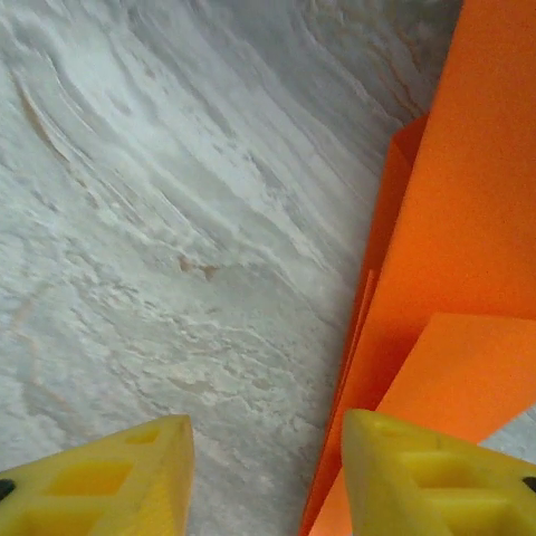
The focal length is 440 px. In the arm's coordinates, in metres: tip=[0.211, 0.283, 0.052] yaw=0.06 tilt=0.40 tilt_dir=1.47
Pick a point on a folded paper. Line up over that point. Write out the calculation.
Folded paper: at (486, 223)
Going straight down, the gripper lands at: (259, 379)
Gap right in the picture: about 0.068 m
Gap up in the picture: about 0.046 m
Picture right, in the arm's axes = (cos(yaw), sin(yaw)) = (cos(0.06), sin(0.06)) = (0.998, 0.060)
Picture up, in the arm's axes = (-sin(yaw), cos(yaw)) = (-0.060, 0.998)
Move = gap right * picture right + gap up * picture up = 0.068 * (0.998, 0.060) + 0.046 * (-0.060, 0.998) = (0.065, 0.050) m
Target = tip + move = (0.211, 0.283) + (0.065, 0.050) = (0.276, 0.333) m
Distance to move = sqrt(0.065^2 + 0.050^2) = 0.082 m
Lined up before moving (within 0.02 m)? 0.082 >= 0.02, so no
